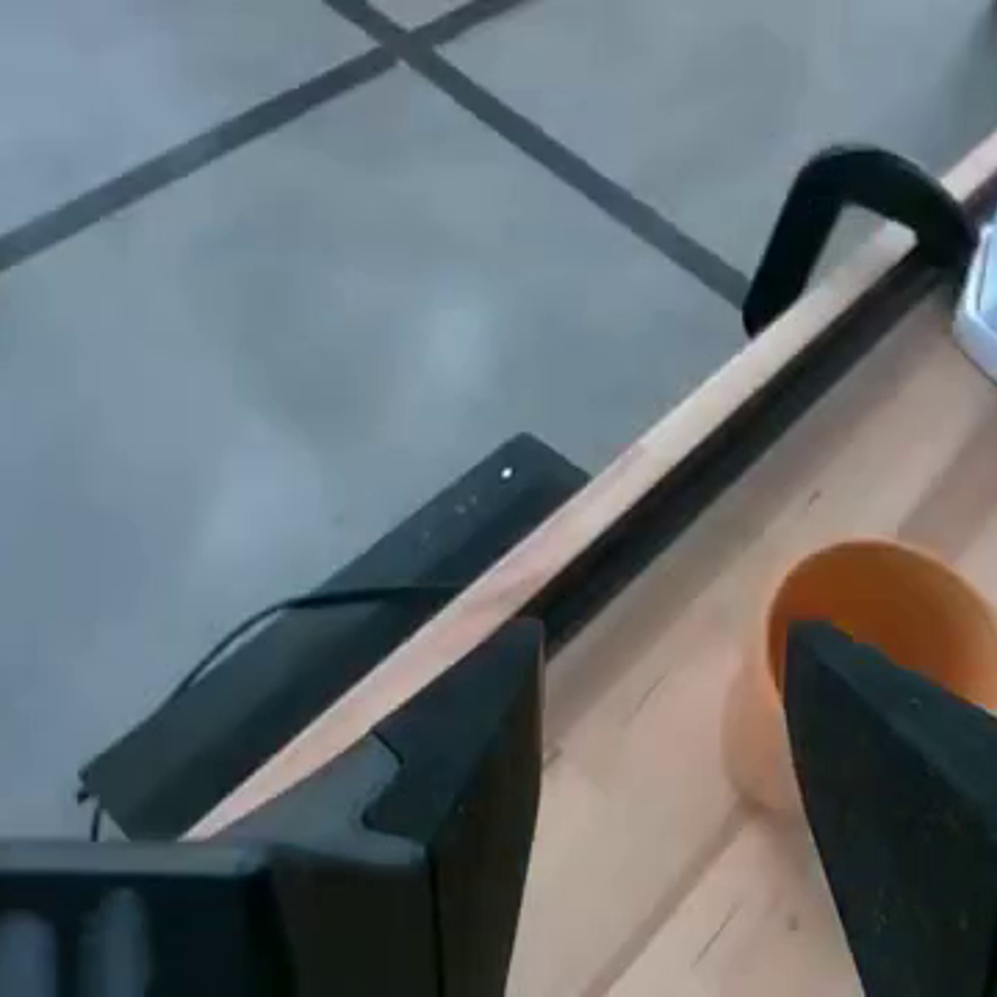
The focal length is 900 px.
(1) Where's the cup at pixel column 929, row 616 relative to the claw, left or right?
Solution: right
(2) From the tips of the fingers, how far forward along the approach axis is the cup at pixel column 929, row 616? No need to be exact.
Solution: 155 millimetres
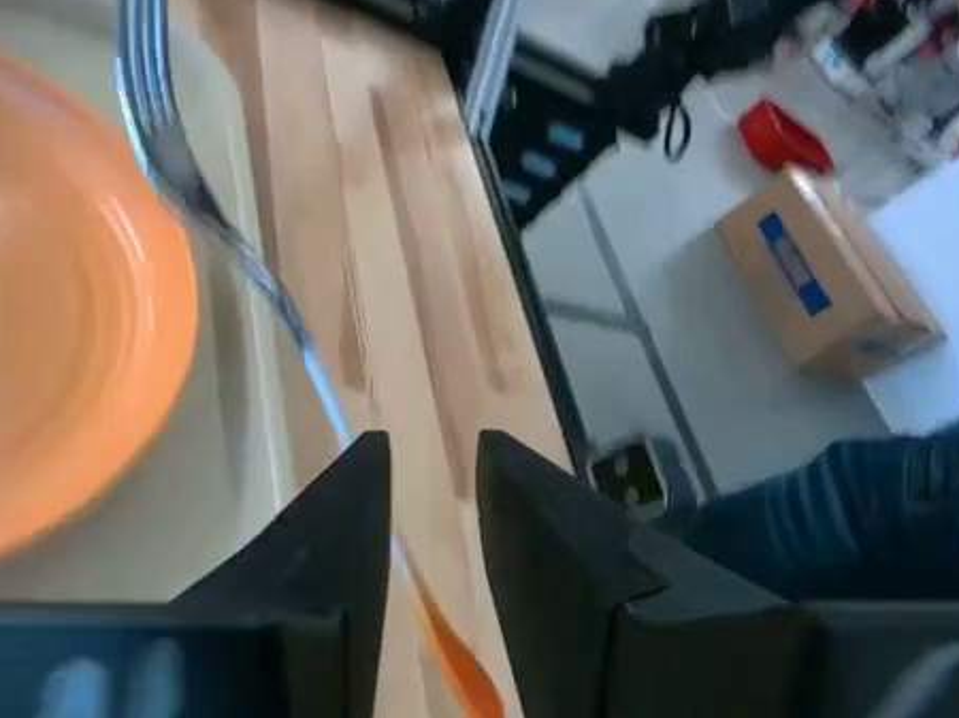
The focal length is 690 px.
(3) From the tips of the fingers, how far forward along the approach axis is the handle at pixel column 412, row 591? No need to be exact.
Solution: 161 millimetres
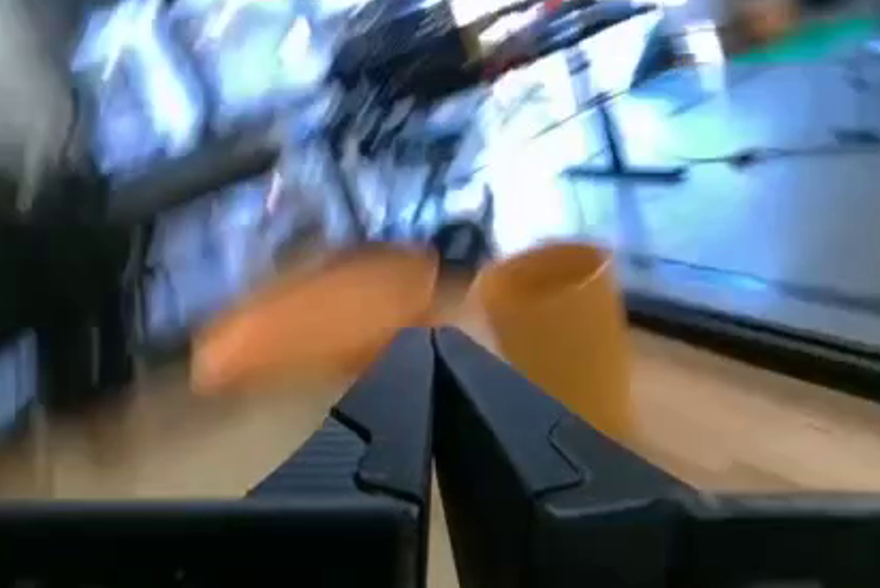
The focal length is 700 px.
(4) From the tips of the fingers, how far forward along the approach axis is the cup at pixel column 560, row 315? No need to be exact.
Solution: 219 millimetres
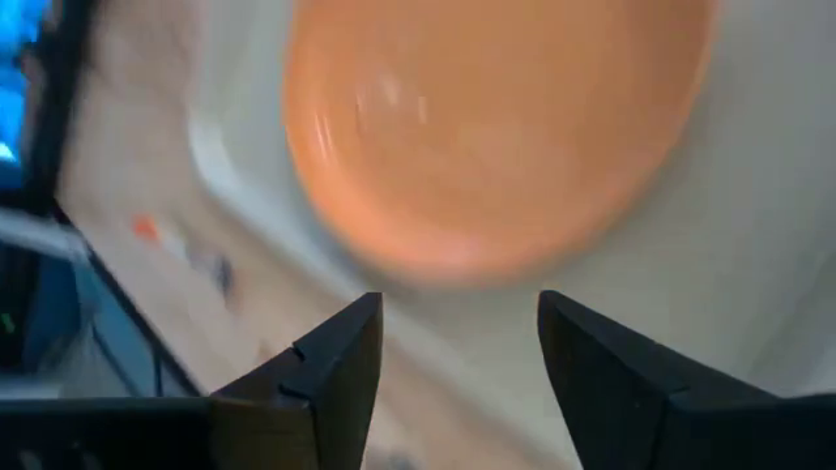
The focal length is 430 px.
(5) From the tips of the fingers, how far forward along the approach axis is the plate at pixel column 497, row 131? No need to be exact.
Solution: 155 millimetres
